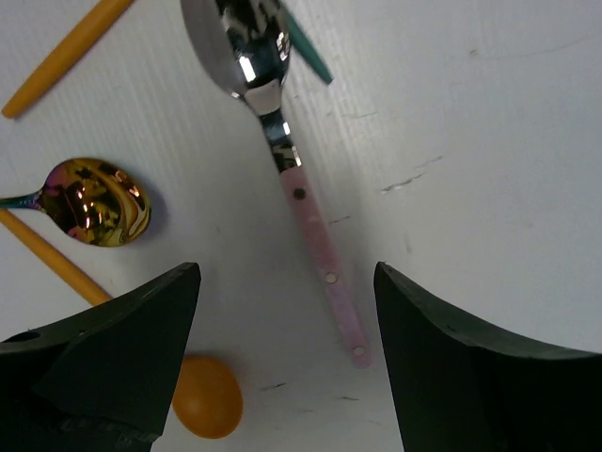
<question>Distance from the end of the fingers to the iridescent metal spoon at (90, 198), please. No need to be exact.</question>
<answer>~9cm.</answer>
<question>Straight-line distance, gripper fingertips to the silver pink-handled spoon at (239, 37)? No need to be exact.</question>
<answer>~10cm.</answer>
